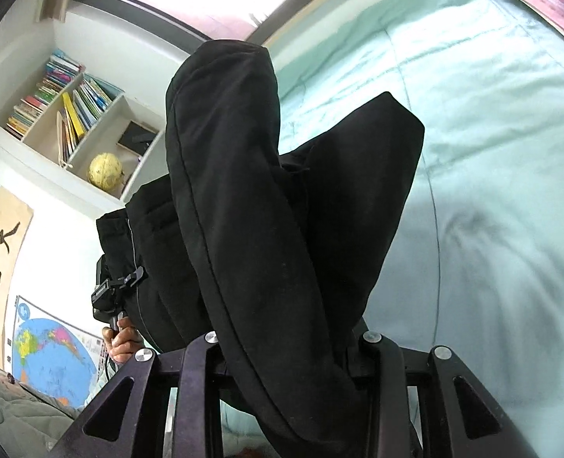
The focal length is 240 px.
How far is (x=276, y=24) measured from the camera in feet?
2.579

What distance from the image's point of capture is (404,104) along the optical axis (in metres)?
0.371

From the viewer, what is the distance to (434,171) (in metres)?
0.283

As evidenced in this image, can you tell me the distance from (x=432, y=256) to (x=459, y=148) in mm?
164

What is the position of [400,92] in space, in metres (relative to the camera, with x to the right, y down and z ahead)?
(0.239, -0.281, 0.392)

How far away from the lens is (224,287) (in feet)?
0.248

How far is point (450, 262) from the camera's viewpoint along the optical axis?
0.220 metres

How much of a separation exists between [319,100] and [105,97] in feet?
4.375

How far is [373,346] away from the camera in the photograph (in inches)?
2.97

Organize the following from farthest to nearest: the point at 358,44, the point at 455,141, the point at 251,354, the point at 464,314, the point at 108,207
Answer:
the point at 108,207
the point at 358,44
the point at 455,141
the point at 464,314
the point at 251,354

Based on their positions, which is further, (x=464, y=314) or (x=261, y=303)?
(x=464, y=314)

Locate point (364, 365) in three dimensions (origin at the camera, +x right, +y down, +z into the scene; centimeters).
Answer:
(2.9, 4.9, 7.2)

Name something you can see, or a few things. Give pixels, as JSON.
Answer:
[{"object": "wall scroll", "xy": [0, 251]}, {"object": "world map", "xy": [51, 357]}, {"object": "shelf", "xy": [59, 100]}]

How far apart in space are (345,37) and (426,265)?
2.794 feet

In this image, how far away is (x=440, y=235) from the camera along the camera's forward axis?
0.244 metres

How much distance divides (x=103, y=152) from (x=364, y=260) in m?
1.542

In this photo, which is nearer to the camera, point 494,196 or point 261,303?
point 261,303

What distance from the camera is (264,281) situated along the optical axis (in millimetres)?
74
